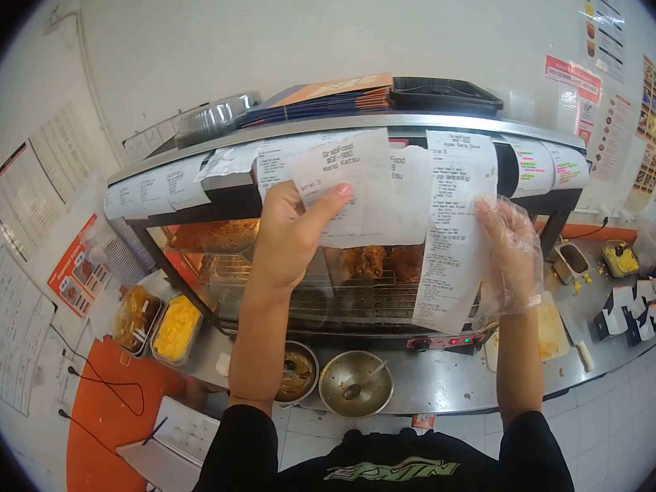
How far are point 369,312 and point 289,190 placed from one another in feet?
1.781

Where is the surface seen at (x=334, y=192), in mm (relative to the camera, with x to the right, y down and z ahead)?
(5, -43, 201)

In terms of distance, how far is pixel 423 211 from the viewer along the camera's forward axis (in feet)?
0.658

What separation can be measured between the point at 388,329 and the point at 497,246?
48.3 cm

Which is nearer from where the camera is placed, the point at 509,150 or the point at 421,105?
the point at 509,150

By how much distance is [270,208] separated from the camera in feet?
0.652

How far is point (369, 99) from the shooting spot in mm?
277

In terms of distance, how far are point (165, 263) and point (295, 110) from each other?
48.3 centimetres

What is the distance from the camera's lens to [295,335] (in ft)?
2.392

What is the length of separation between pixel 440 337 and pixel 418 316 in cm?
37.5

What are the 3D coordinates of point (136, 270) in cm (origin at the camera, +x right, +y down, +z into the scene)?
(-95.5, 11.7, 98.0)

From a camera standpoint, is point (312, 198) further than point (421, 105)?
No

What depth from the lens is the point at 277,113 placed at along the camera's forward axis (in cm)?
30.9

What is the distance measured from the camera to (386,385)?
624 mm

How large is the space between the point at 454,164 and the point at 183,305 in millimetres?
996

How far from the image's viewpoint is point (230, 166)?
0.885 feet

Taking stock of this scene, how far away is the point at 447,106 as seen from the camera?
0.897 feet

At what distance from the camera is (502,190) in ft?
0.809

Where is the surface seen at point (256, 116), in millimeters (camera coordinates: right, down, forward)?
(-103, -184, 316)

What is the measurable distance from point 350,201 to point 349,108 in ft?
0.509
